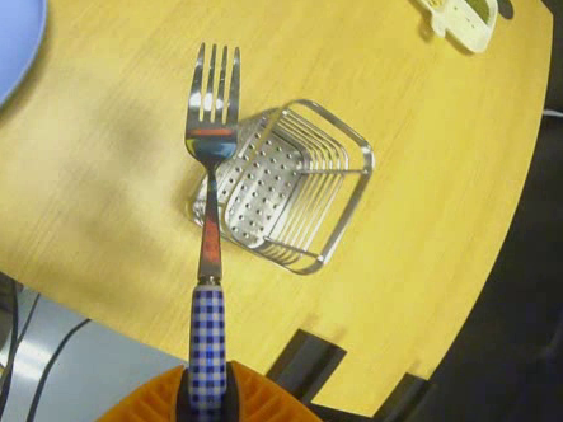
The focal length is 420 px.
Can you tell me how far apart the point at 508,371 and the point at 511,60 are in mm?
483

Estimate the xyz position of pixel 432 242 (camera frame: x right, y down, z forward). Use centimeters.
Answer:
(15.6, 3.6, 40.7)

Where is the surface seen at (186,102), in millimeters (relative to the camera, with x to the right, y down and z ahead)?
(-71, -97, 305)

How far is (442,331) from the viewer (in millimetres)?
429

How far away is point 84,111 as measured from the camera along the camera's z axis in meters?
0.27

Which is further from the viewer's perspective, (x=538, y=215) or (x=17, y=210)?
(x=538, y=215)

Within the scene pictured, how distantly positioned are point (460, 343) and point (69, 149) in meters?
0.51

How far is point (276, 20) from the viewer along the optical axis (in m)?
0.34

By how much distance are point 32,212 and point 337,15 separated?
33.7 centimetres

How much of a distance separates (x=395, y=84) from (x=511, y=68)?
0.24m

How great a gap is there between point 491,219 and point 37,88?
0.48 meters

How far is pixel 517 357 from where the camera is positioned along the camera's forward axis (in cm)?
48.1

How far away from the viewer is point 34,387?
846mm

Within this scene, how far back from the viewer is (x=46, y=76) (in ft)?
0.84

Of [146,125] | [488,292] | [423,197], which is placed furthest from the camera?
[488,292]

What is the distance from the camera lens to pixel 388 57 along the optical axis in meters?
0.39

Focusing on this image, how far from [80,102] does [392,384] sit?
0.43m

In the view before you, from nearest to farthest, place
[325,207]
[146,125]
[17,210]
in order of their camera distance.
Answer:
1. [17,210]
2. [146,125]
3. [325,207]

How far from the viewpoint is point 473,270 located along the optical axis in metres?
0.44

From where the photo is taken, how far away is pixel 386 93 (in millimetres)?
383

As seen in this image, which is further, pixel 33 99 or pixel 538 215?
pixel 538 215

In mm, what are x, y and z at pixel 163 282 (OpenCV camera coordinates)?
(-87, 62, 298)

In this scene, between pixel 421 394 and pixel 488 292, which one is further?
pixel 488 292
